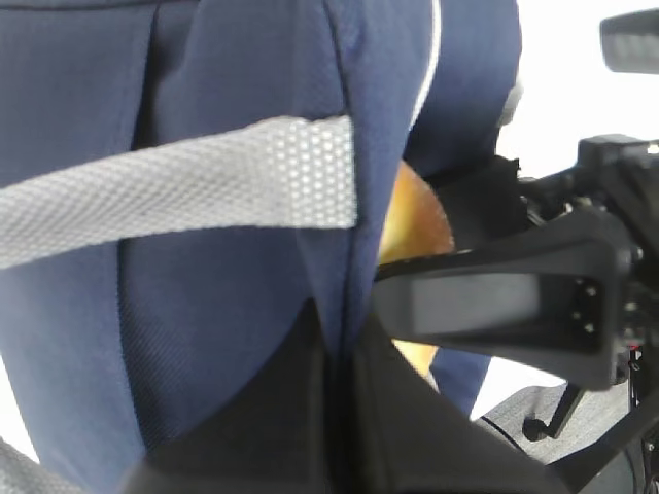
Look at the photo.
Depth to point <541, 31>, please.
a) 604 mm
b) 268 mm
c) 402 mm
c)
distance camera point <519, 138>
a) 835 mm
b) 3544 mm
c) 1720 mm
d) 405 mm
d)
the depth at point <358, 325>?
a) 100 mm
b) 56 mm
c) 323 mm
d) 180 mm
a)
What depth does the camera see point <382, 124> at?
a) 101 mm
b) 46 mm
a)
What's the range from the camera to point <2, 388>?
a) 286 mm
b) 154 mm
a)
